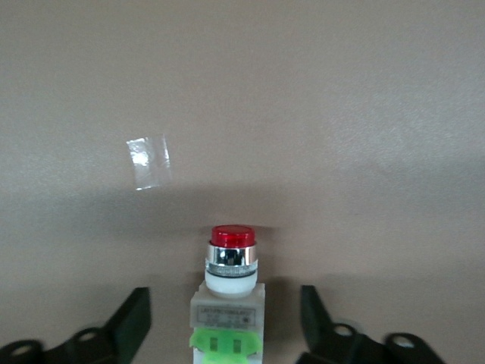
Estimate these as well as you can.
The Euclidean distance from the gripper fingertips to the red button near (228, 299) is 1.7 centimeters.
